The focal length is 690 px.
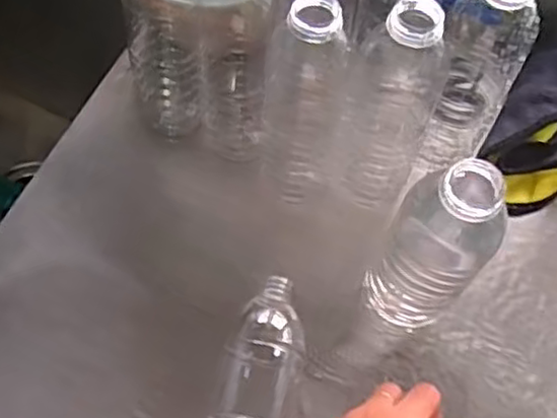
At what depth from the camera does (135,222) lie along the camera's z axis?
56.1 centimetres

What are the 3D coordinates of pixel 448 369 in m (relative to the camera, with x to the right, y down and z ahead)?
(0.126, 0.119, 0.531)

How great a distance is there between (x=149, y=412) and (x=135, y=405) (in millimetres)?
12

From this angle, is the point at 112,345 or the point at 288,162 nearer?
the point at 112,345

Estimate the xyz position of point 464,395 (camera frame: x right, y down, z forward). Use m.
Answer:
(0.135, 0.135, 0.523)

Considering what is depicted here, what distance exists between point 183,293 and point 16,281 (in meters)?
0.132

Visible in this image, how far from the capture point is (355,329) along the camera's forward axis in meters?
0.547

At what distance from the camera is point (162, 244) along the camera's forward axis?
556 millimetres

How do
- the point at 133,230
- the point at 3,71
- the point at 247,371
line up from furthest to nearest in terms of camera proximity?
the point at 3,71
the point at 133,230
the point at 247,371

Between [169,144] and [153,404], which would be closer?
[153,404]

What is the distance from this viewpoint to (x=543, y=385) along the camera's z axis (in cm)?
53.0

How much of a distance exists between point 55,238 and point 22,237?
26 millimetres

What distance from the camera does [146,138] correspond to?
24.13 inches

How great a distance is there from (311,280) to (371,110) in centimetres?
14.7

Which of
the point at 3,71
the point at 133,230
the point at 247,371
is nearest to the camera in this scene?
the point at 247,371

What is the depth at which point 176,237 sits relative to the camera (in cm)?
56.1

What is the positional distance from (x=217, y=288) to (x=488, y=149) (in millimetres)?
255

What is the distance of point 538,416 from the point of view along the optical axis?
520 millimetres

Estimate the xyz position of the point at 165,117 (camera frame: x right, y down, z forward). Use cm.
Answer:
(-9.9, -8.1, 60.2)

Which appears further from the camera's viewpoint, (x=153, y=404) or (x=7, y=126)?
(x=7, y=126)

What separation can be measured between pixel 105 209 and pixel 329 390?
233 millimetres

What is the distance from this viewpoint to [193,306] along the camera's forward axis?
0.535 metres

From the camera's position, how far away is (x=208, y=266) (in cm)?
55.7
